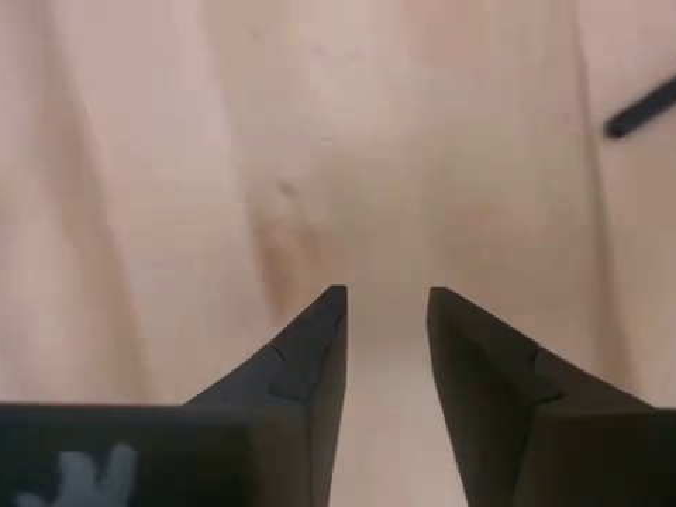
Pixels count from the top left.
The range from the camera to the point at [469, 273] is 12.2 cm.
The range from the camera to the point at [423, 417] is 12.9 cm.
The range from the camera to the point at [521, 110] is 11.4 cm.
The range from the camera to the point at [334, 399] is 8.2 cm.
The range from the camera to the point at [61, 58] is 12.9 cm.
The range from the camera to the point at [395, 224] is 12.2 cm.
